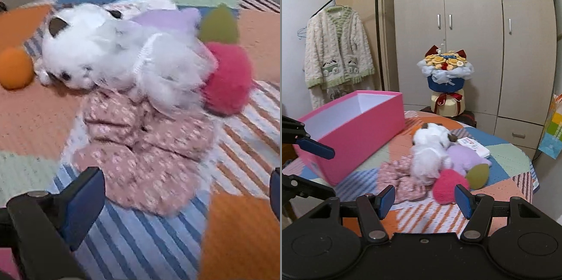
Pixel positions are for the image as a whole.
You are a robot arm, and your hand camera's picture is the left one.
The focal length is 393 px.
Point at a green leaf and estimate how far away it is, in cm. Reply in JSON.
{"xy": [219, 26], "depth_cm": 36.0}
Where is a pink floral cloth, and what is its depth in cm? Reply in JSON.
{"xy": [150, 148], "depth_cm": 28.1}
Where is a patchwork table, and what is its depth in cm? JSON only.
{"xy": [22, 122], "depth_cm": 33.0}
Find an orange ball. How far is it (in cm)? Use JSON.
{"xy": [15, 67], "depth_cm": 35.2}
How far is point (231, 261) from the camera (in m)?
0.229
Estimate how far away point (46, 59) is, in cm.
31.4
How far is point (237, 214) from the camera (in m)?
0.255
